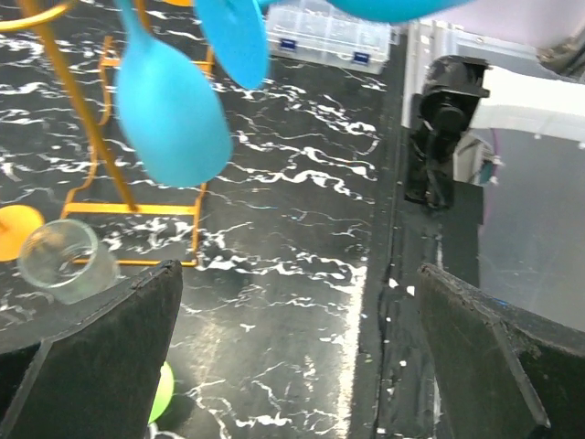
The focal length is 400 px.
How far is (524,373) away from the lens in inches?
2.99

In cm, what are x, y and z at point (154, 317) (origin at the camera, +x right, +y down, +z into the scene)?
(-4.3, 3.1, 12.5)

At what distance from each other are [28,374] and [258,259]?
1.413 ft

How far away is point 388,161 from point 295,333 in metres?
0.29

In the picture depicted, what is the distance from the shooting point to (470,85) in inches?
18.28

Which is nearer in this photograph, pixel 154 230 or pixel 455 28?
pixel 154 230

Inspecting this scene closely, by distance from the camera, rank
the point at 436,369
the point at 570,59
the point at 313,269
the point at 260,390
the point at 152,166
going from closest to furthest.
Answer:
1. the point at 436,369
2. the point at 152,166
3. the point at 260,390
4. the point at 313,269
5. the point at 570,59

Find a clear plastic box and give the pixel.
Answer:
(324, 37)

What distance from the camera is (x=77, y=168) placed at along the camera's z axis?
1.757 feet

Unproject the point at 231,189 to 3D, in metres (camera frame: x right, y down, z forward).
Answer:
(-0.082, -0.040, 0.540)

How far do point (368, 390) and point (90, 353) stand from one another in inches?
16.25

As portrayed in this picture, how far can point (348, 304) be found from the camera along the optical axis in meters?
0.48

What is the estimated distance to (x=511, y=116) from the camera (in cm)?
46.7

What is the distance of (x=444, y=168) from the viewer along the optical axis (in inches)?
22.45

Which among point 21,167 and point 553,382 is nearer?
point 553,382

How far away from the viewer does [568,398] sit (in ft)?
0.21

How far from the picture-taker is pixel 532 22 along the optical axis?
682mm

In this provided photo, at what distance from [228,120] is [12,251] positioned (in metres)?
0.33
